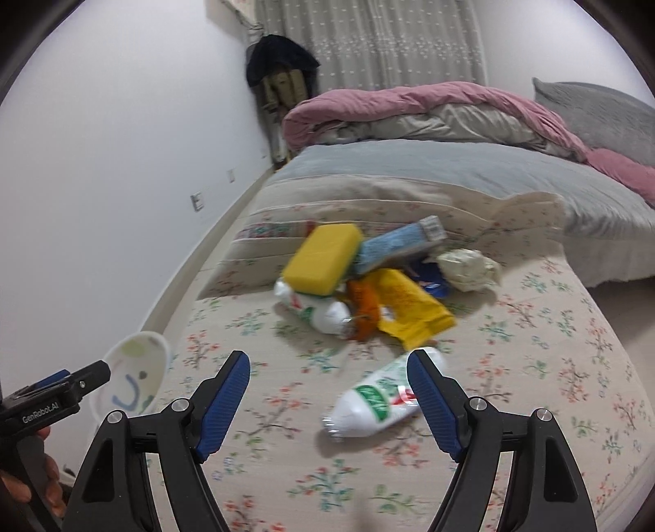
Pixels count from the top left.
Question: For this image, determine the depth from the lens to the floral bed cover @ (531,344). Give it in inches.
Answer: Estimated at 8.3 inches.

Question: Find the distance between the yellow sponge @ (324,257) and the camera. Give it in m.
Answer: It's about 0.258 meters away.

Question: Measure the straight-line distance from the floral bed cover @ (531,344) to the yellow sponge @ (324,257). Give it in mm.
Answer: Approximately 255 millimeters.

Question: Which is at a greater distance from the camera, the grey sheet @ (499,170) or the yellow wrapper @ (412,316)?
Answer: I think the grey sheet.

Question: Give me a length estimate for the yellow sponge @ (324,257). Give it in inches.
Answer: It measures roughly 3.7 inches.

